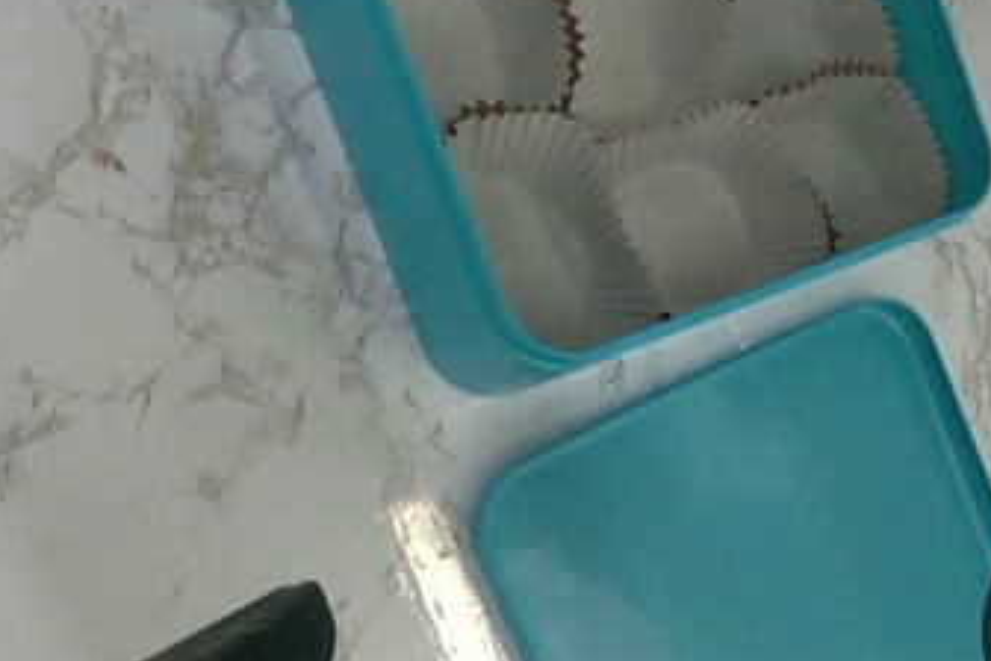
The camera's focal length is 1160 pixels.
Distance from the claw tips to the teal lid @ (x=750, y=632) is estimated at 23.7 cm.
